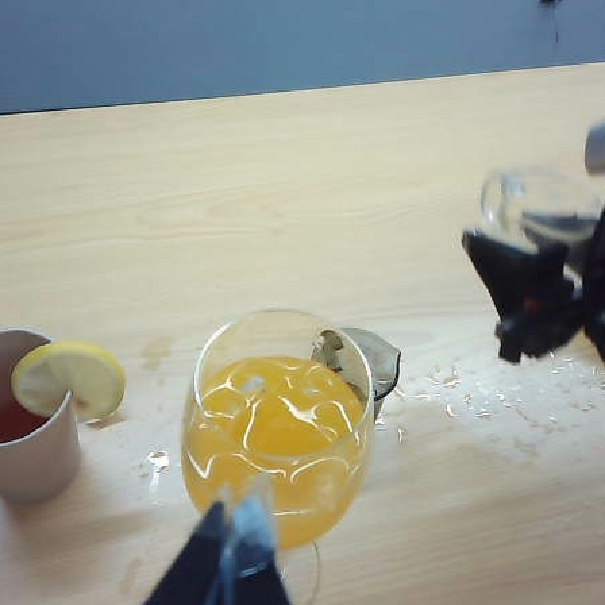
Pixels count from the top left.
Tell me how much farther the gripper must advance to line up with the lemon slice.
A) 198 millimeters
B) 642 millimeters
C) 356 millimeters
D) 1157 millimeters
A
The cup seen at (x=27, y=453) within 100 millimeters of the fingers' ends?
A) Yes
B) No
B
The lemon slice right of the gripper?
A) No
B) Yes
A
